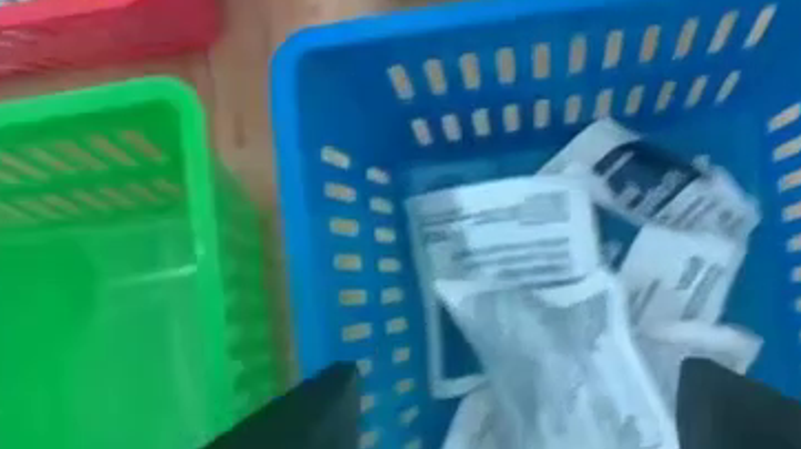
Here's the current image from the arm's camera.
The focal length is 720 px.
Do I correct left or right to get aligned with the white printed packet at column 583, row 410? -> right
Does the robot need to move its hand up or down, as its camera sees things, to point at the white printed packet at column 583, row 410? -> down
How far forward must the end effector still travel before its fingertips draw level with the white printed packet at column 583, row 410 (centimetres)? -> 3.9
